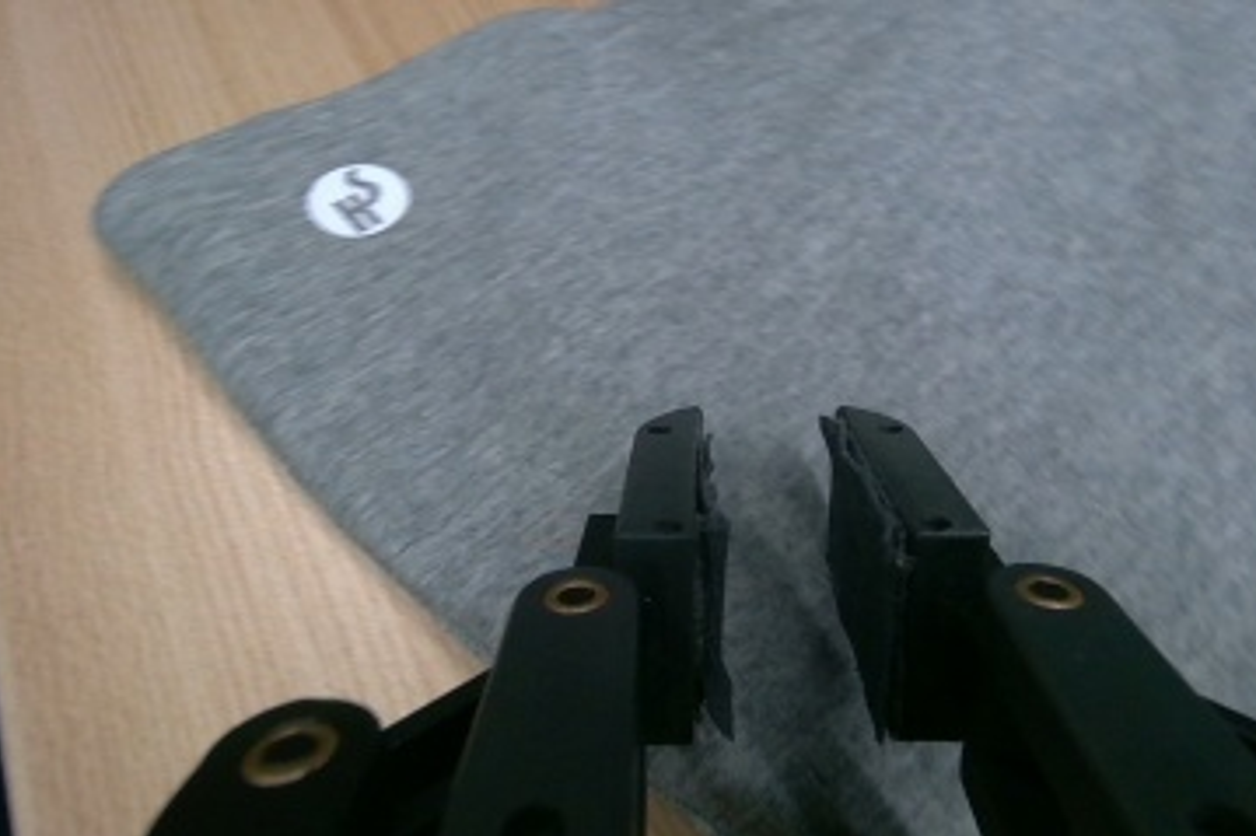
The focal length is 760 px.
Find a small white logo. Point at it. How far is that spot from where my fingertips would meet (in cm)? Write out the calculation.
Where the fingertips would meet: pixel (765, 463), depth ≈ 11.2 cm
Small white logo: pixel (362, 197), depth ≈ 14.3 cm
Forward = object depth - fingertip depth = 14.3 - 11.2 = 3.1 cm
Right of the fingertips ≈ -7.3 cm
Down from the fingertips ≈ -4.8 cm
Straight-line distance = √(forward² + right² + down²) = √(3.1² + (-7.3)² + (-4.8)²) = 9.3 cm
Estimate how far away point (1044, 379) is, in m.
0.126
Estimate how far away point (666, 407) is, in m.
0.123
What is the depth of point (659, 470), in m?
0.081
